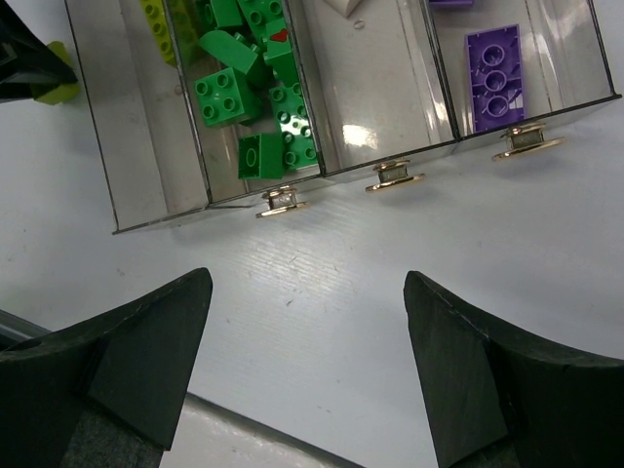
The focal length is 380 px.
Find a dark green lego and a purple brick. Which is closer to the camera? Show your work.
Dark green lego: pixel (260, 150), depth ≈ 26.8 cm
Purple brick: pixel (494, 54), depth ≈ 24.1 cm
Comparison: 24.1 < 26.8
Answer: purple brick
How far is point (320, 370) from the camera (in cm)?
30.8
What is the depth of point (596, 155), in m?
0.249
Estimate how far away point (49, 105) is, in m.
0.358
